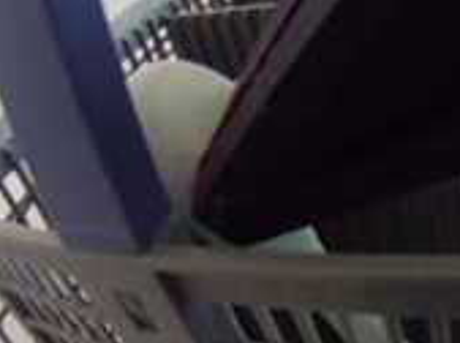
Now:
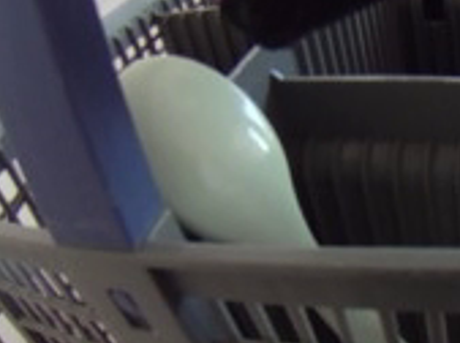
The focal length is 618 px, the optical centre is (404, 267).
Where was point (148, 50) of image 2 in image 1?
[156, 52]
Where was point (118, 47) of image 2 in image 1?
[126, 49]
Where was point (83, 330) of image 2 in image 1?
[90, 331]
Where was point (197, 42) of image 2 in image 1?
[205, 42]
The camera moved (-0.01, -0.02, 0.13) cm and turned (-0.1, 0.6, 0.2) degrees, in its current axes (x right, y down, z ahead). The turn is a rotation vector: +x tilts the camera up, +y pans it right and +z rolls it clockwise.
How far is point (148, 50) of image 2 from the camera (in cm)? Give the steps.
Same point in image 1: (156, 52)
Lens distortion: too large to triangulate
Depth ≈ 18.6 cm
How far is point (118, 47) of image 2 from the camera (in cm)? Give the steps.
Same point in image 1: (126, 49)
Lens distortion: too large to triangulate
Depth ≈ 17.2 cm
